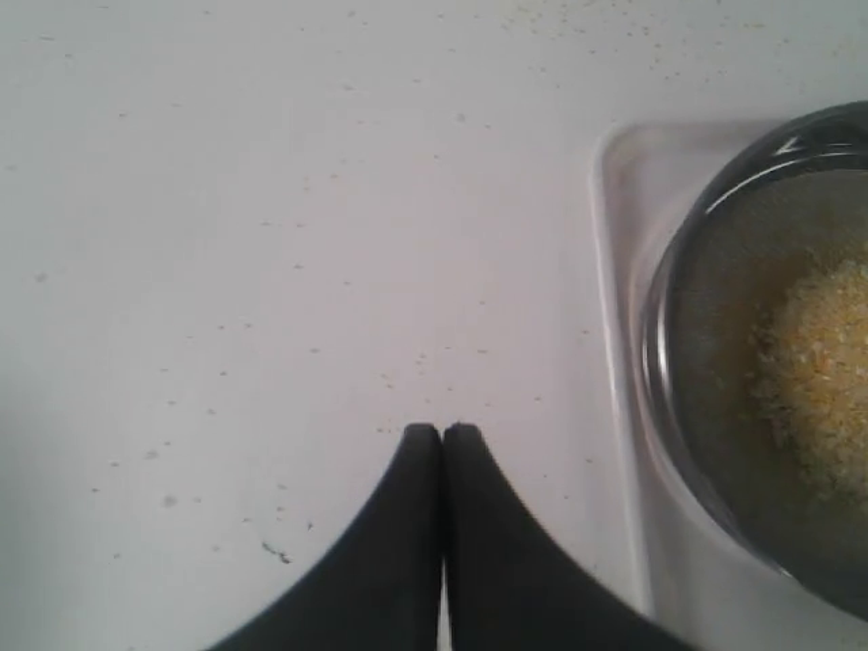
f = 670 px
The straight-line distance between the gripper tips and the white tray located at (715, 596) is 217 mm.
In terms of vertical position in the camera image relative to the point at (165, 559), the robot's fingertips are further up.
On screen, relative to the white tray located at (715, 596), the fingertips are higher.
